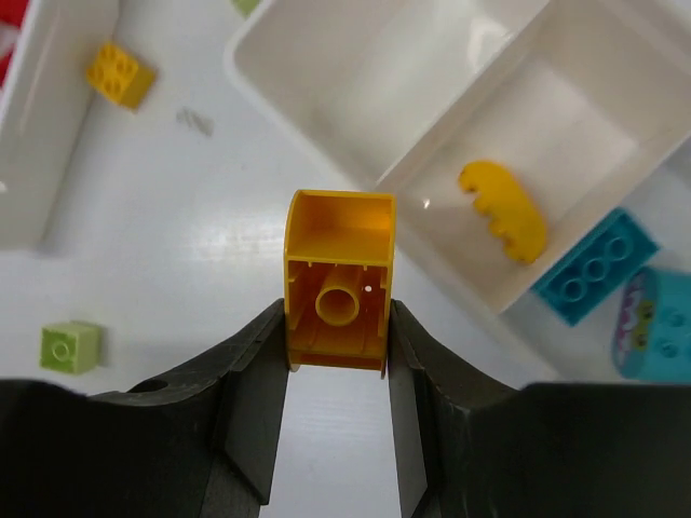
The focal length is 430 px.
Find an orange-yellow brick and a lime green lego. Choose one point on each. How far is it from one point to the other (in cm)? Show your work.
Orange-yellow brick: at (116, 75), depth ≈ 28.5 cm
Lime green lego: at (70, 345), depth ≈ 30.1 cm
Gap in the image plane ≈ 19.2 cm
Depth gap = 30.1 - 28.5 = 1.6 cm
Distance = √(gap in the image plane² + depth gap²) = √(19.2² + 1.6²) = 19.3 cm
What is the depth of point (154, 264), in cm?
30.6
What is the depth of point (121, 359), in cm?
31.5
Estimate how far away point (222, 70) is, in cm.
29.0
